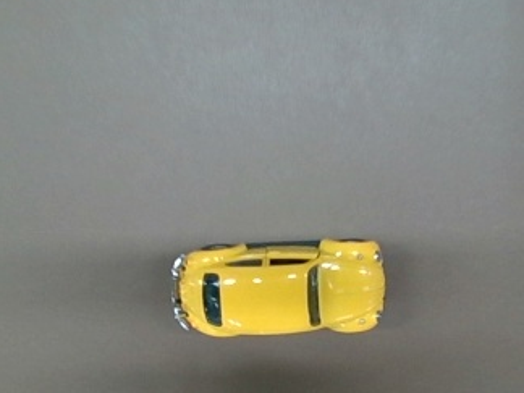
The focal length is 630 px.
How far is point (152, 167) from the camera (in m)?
0.321
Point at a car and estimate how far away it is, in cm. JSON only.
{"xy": [278, 288], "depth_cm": 29.6}
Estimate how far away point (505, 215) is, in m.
0.324
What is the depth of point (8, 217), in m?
0.325
